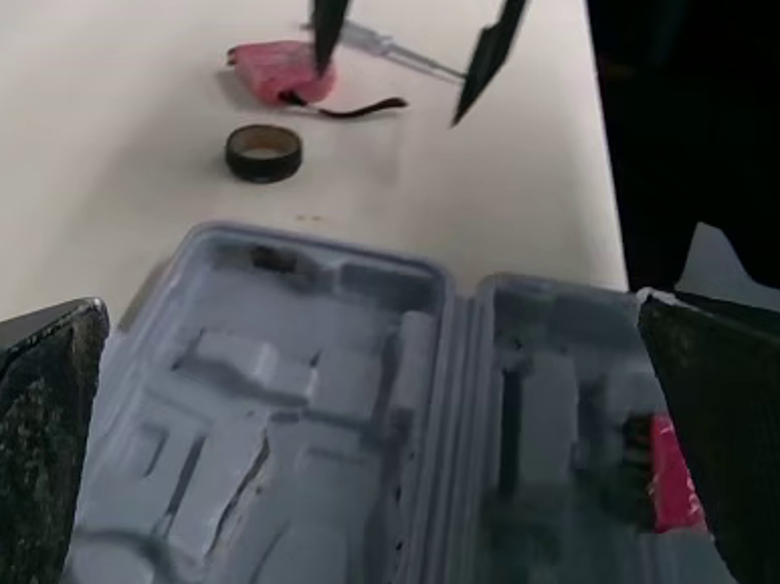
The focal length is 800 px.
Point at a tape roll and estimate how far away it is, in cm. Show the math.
Pixel: (265, 152)
Endpoints: (225, 154), (302, 154)
Apparent size = 302 - 225 = 77 px
Actual size ~ 4.0 cm
Distance = focal length * actual size / apparent size = 800 * 4.0 / 77 = 41.6 cm
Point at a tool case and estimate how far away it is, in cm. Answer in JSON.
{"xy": [382, 496], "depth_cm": 25.6}
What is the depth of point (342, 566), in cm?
24.1
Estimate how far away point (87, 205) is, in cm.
39.1
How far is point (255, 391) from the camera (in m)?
0.293
